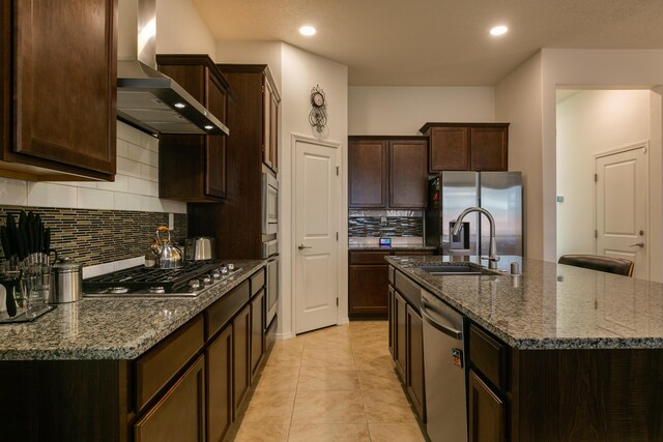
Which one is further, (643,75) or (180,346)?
(643,75)

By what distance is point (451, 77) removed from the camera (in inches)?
187

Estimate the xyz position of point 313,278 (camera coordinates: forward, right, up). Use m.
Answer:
(3.93, -0.20, -0.64)

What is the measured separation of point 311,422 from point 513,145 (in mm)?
3949

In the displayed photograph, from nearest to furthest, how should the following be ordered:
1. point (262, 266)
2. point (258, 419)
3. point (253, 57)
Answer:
point (258, 419)
point (262, 266)
point (253, 57)

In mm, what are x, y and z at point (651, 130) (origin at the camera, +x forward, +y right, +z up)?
(4062, 3619, 1021)

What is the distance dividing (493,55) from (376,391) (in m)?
3.81

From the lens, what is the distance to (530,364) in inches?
36.7

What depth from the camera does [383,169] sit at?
461 centimetres

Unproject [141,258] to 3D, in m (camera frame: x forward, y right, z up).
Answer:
(2.21, -1.17, -0.23)

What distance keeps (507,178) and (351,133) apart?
2101mm

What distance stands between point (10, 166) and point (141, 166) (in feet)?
3.57

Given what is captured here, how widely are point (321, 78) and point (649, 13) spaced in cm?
313

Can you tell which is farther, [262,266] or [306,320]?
[306,320]

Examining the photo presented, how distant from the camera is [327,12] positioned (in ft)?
10.6

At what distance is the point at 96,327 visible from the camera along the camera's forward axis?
1.02 meters

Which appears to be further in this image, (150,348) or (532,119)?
(532,119)

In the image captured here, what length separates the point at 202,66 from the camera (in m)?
2.35

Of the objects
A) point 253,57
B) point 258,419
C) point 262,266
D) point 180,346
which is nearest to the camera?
point 180,346

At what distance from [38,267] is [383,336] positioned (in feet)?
10.3

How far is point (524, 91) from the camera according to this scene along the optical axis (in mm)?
4250

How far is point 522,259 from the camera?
9.16ft

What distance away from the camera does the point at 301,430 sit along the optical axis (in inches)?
82.0
